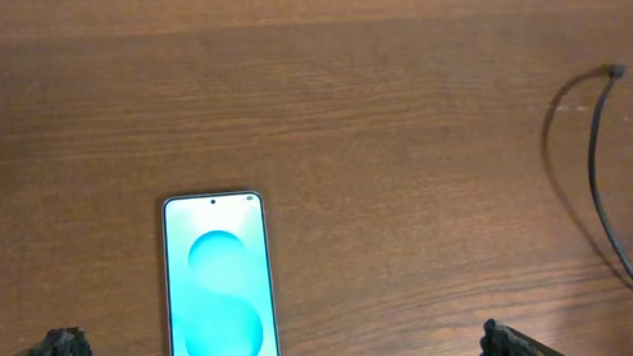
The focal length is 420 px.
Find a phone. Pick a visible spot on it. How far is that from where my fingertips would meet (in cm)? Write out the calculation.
Where the fingertips would meet: pixel (286, 350), depth ~ 9.5 cm
Phone: pixel (226, 354), depth ~ 26.8 cm
Ahead = object depth - fingertip depth = 26.8 - 9.5 = 17.3 cm
Right of the fingertips ~ -4.1 cm
Down from the fingertips ~ 6.4 cm
Distance = sqrt(ahead**2 + right**2 + down**2) = sqrt(17.3**2 + (-4.1)**2 + 6.4**2) = 18.9 cm
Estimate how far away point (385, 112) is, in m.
0.344
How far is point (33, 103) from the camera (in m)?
0.300
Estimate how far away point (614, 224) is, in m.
0.350
